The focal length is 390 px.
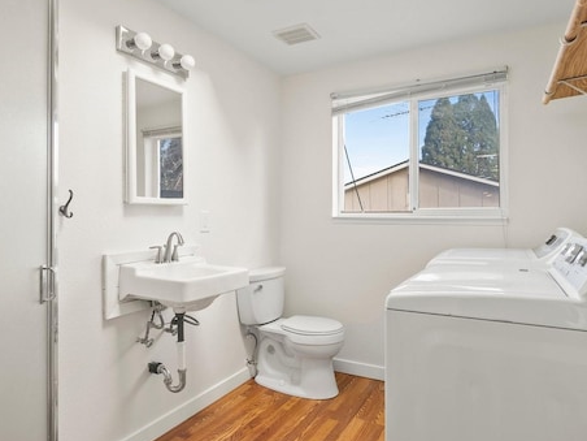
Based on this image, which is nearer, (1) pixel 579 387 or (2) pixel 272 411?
(1) pixel 579 387

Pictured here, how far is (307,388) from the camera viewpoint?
98.2 inches

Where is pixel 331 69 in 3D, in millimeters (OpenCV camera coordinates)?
(292, -1146, 2949)

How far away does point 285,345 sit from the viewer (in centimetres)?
261

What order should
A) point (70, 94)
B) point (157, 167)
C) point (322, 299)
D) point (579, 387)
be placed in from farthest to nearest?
point (322, 299) → point (157, 167) → point (70, 94) → point (579, 387)

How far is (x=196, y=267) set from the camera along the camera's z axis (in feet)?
6.89

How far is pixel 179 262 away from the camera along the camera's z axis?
2.10m

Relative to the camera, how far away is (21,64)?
105 cm

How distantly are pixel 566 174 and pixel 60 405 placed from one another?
2840 millimetres

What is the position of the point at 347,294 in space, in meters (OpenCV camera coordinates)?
(0.40, 0.55, 2.86)

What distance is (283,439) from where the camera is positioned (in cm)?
201

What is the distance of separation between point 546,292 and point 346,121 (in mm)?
2239

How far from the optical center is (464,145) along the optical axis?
2.62 metres

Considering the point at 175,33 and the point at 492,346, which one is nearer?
the point at 492,346

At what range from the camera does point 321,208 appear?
2986 mm

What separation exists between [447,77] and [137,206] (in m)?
2.09

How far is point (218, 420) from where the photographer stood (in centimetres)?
219

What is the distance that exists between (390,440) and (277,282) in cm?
178

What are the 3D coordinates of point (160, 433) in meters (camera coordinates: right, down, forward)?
(-0.70, 1.13, 2.04)

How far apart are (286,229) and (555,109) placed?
1959mm

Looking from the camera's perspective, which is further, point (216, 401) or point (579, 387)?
point (216, 401)

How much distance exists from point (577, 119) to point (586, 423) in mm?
1915

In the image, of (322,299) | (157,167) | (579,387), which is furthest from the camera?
(322,299)
